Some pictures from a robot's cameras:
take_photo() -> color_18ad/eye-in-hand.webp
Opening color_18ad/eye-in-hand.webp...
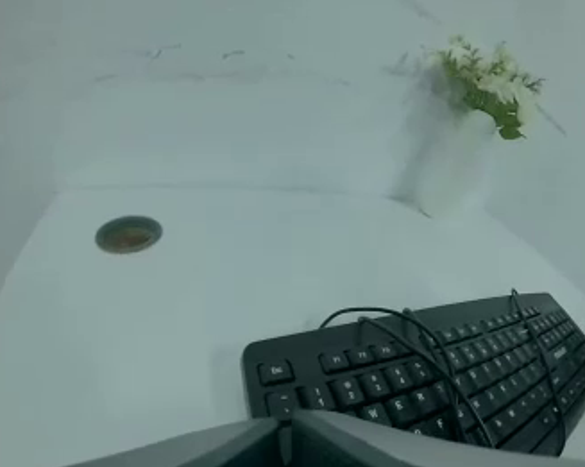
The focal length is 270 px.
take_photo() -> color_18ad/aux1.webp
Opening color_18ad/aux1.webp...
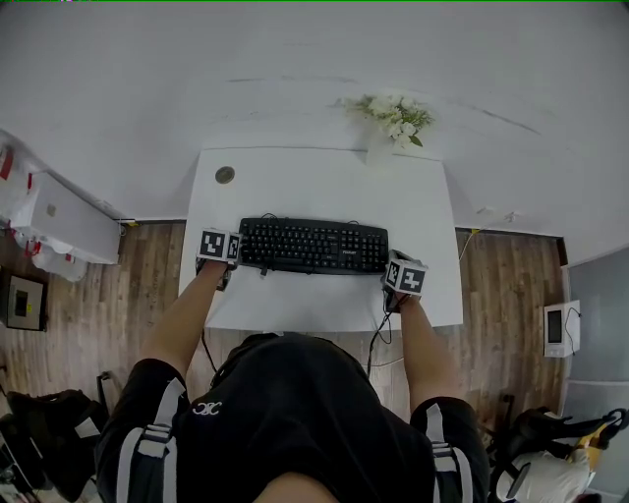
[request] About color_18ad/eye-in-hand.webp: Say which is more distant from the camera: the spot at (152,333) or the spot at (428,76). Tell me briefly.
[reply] Looks like the spot at (428,76).
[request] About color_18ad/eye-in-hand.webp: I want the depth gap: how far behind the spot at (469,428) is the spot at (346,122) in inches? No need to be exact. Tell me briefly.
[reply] Roughly 11 inches.
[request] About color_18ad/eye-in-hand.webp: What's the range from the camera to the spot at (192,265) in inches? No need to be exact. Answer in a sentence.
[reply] It's about 9 inches away.
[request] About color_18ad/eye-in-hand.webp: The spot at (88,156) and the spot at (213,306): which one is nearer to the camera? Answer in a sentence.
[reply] The nearer one is the spot at (213,306).
